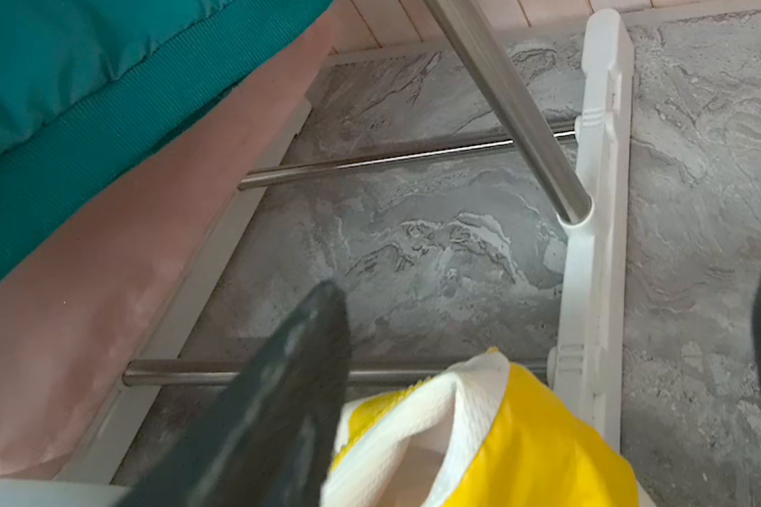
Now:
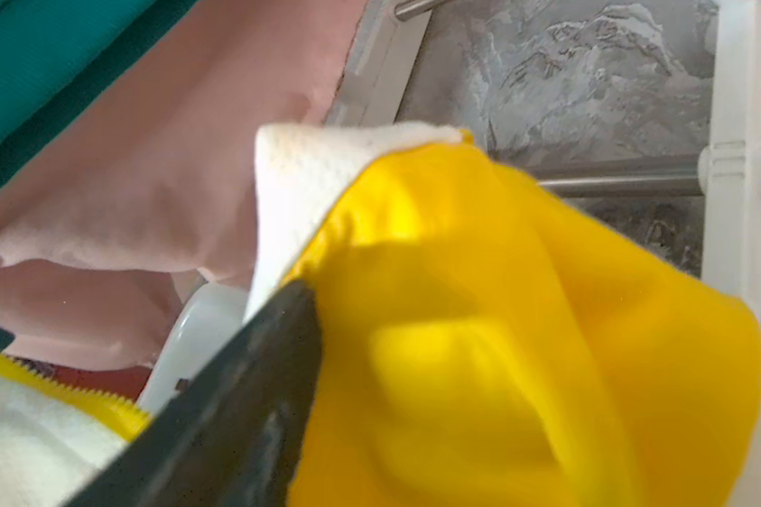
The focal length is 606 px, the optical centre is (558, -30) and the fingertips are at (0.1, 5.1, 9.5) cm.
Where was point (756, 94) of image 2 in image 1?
[591, 309]
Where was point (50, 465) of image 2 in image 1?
out of view
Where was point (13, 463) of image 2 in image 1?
out of view
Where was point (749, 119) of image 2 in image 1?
[586, 328]
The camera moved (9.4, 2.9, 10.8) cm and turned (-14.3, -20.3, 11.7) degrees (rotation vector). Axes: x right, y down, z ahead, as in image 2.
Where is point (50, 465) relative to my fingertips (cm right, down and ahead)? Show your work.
Match in image 1: out of view, so can't triangulate
Depth ≈ 16.0 cm
Right of the camera ≈ -13.4 cm
Down from the camera ≈ 12.3 cm
From the fingertips = (right, down, depth) − fingertips = (-13.4, 12.3, 16.0) − (0.1, 5.1, 9.5) = (-13.5, 7.2, 6.5) cm
Is that point where the fingertips would close? no
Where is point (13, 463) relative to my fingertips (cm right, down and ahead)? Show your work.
Match in image 1: out of view, so can't triangulate
Depth ≈ 15.9 cm
Right of the camera ≈ -14.3 cm
Down from the camera ≈ 12.1 cm
From the fingertips = (right, down, depth) − fingertips = (-14.3, 12.1, 15.9) − (0.1, 5.1, 9.5) = (-14.4, 7.0, 6.4) cm
Is that point where the fingertips would close? no
